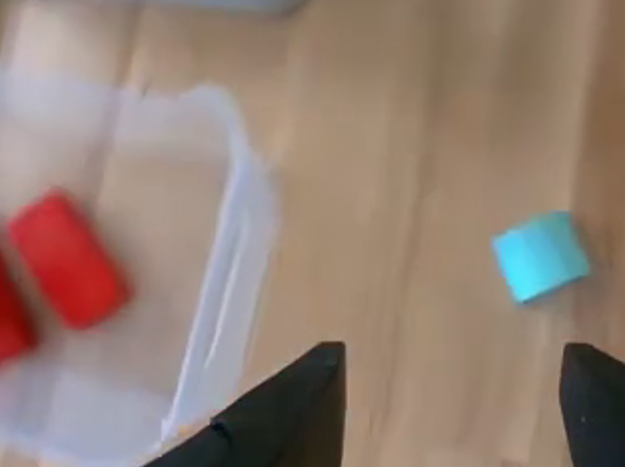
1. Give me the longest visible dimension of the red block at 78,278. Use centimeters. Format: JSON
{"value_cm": 6.3}
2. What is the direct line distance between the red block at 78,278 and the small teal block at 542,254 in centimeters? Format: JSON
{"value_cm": 20.7}
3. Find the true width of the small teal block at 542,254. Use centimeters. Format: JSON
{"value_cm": 3.6}
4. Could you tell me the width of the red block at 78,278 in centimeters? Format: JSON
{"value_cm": 3.2}
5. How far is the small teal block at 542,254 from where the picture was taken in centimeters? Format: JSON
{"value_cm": 27.8}
